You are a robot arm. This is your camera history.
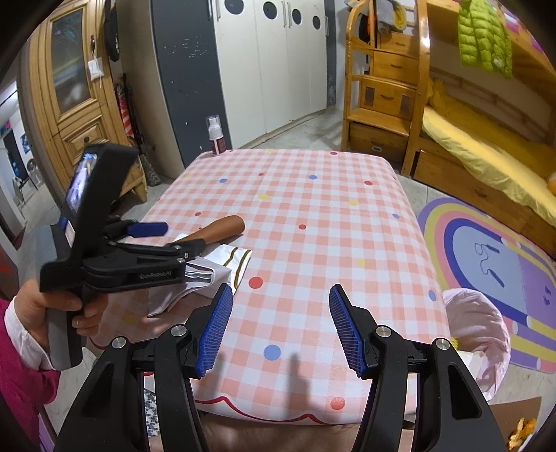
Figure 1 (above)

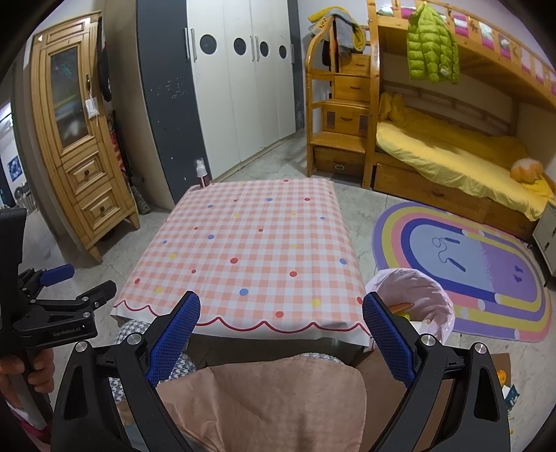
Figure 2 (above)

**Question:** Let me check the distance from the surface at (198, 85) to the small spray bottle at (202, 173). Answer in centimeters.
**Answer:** 99

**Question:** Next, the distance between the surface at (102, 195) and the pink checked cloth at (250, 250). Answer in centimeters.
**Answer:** 114

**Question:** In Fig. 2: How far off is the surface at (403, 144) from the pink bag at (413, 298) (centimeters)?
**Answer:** 106

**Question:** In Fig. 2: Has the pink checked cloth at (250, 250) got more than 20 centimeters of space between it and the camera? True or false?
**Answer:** true

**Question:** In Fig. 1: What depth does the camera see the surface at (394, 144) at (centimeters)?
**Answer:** 116

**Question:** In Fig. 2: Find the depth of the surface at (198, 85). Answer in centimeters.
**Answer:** 109

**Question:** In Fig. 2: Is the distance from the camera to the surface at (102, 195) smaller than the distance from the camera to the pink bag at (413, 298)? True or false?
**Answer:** false

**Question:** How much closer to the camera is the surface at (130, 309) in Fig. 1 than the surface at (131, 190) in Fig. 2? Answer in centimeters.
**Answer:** 108

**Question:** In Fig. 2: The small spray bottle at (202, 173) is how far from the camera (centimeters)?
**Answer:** 62

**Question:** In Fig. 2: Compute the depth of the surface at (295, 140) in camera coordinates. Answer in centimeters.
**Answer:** 242

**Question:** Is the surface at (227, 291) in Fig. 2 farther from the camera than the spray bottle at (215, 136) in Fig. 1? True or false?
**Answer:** false

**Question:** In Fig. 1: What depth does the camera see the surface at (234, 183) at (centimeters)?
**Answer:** 37

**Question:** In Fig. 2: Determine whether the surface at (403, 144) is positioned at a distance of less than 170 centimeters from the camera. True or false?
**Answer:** true

